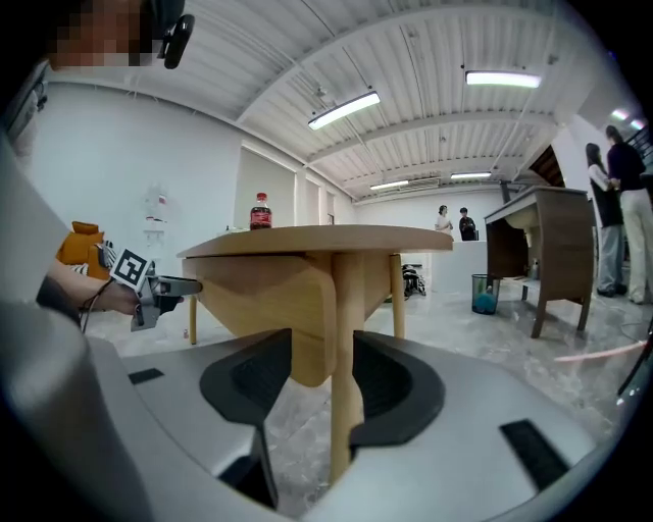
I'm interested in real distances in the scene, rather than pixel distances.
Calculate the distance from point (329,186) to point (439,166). 3.28 meters
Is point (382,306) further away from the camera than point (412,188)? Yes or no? no
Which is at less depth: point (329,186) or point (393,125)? point (393,125)
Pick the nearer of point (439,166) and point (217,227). point (217,227)
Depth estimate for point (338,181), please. 4.71 meters
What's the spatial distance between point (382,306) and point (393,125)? 3.25 meters
